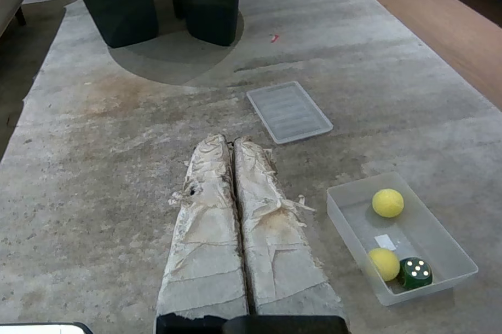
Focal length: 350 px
Looking at the picture, what's the actual width of the dark green die at column 415, row 272 in cm?
6 cm or so.
What's the depth to the dark green die at column 415, row 272 in cm?
About 67 cm from the camera.
